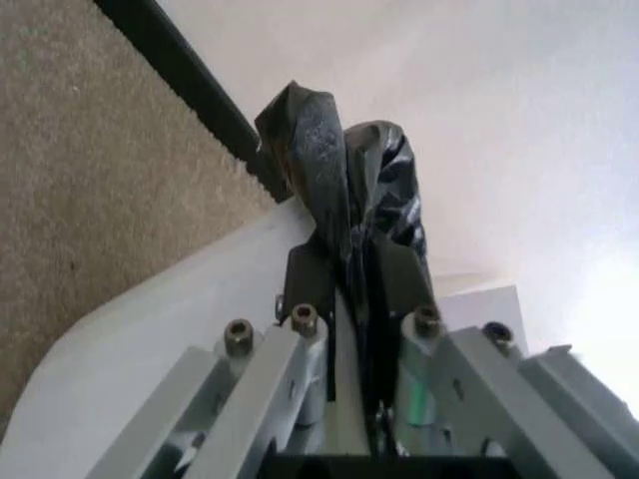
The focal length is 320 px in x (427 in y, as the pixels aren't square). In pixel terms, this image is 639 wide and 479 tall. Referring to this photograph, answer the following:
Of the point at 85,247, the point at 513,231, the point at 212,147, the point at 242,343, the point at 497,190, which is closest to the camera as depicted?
the point at 242,343

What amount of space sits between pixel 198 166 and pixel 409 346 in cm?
40.6

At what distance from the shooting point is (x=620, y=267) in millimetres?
801

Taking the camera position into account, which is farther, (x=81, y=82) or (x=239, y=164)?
(x=239, y=164)

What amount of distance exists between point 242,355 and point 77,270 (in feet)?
0.91

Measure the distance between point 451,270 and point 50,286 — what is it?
0.82 metres

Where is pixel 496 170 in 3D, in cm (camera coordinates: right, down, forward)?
(30.1, -9.2, 53.7)

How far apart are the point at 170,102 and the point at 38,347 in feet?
0.81

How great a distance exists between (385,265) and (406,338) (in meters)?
0.03

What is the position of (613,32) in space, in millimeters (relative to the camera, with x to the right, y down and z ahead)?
(325, -174, 353)

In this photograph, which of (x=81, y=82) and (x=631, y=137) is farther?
(x=631, y=137)

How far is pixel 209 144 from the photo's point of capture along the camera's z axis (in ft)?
1.51

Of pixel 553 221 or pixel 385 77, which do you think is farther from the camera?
pixel 553 221

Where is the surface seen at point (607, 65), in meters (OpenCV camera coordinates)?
(0.347, -0.160, 0.383)

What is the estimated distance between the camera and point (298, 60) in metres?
0.38

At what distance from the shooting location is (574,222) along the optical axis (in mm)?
653

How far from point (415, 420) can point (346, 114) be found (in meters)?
0.40

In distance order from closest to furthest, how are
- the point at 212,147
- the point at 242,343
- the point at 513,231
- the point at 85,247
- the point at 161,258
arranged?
1. the point at 242,343
2. the point at 85,247
3. the point at 161,258
4. the point at 212,147
5. the point at 513,231

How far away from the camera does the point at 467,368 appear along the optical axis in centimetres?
7.2

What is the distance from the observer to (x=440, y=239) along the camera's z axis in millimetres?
726

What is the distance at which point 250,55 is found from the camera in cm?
37.8

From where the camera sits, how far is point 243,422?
0.204 ft

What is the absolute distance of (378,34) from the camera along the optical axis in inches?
14.06
